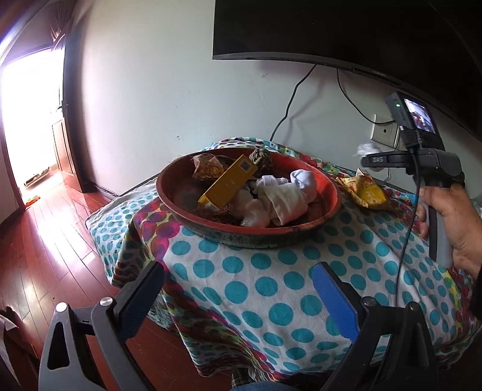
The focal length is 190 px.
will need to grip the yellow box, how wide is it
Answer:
About 0.030 m.
